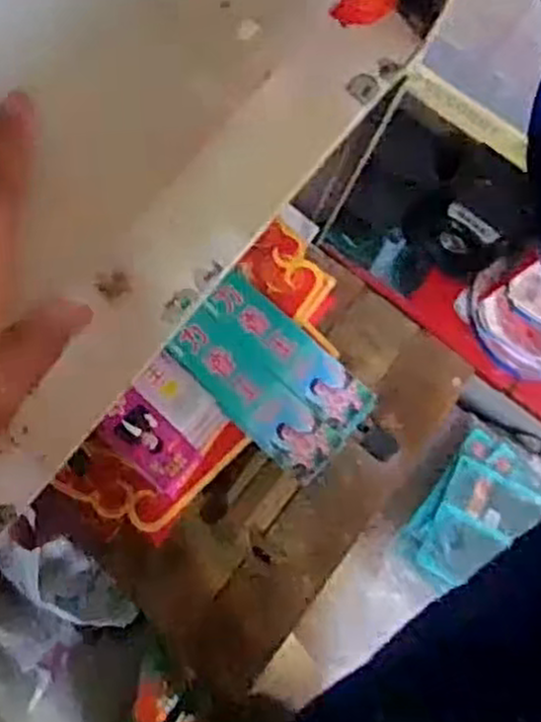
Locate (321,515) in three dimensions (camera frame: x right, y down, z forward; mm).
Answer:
(64, 206, 1060)

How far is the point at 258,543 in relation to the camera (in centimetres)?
102.4

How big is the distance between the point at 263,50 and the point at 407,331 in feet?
2.77

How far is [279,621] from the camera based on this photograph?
1.04 m

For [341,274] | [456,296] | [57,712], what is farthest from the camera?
[57,712]

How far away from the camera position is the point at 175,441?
94.1 centimetres

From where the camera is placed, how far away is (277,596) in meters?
1.03

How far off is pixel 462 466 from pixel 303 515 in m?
0.28

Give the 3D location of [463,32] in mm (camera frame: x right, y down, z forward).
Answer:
(267, -462, 1075)

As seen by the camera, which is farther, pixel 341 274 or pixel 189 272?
pixel 341 274

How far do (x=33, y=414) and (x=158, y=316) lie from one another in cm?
12.5

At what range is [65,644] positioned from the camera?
1718 millimetres

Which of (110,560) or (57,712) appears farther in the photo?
(57,712)

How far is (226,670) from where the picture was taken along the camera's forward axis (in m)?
1.04

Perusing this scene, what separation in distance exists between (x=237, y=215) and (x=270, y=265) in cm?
48.4

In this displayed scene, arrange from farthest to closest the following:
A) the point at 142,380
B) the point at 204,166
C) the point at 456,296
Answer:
1. the point at 456,296
2. the point at 142,380
3. the point at 204,166

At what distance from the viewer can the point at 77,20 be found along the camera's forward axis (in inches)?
11.66

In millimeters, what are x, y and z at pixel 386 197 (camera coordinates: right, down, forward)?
(188, -272, 1270)

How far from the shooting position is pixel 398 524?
114.8cm

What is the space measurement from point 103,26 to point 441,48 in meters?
0.93

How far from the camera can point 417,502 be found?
3.824 ft

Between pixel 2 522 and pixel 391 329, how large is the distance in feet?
2.33

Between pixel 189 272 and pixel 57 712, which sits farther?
pixel 57 712
